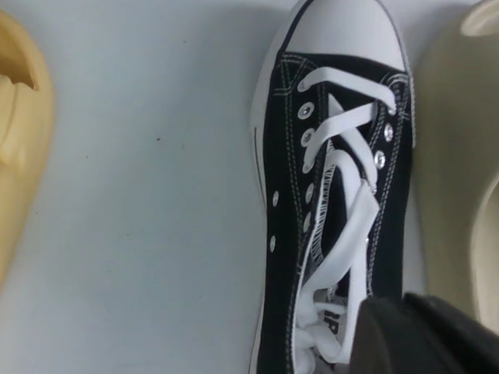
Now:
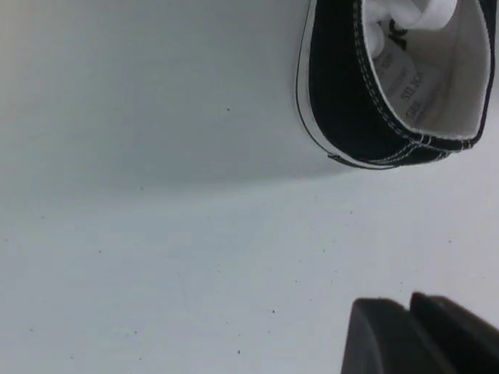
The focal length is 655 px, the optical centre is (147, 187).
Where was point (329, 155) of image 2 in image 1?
out of view
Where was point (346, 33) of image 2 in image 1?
[281, 365]
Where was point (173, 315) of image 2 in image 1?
out of view
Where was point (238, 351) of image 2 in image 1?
out of view
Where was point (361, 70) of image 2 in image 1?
out of view
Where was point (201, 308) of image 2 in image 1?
out of view
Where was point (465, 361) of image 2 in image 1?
on the gripper
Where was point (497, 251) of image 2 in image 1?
out of view
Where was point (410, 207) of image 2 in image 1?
out of view
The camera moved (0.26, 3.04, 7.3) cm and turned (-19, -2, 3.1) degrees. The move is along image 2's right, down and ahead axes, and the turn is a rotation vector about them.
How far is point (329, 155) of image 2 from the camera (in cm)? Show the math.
Match in image 1: out of view, so can't triangulate
Depth by eye ≈ 30.1 cm
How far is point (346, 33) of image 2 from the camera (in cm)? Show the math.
Match in image 1: (281, 365)
Lens distortion: small
Corrected for the turn = (281, 365) rotated by (19, 2, -3.1) degrees = (304, 136)
Shift in y = 136 - 33 = 103 px
Pixels from centre = 136 - 187 = -51 px
Depth = (focal length × move down - pixels from centre × move ahead) / shift = (655 × 3.04 - (-51) × 7.3) / 103 = (1991.2 - (-372.3)) / 103 = 2363.5 / 103 = 22.9 cm
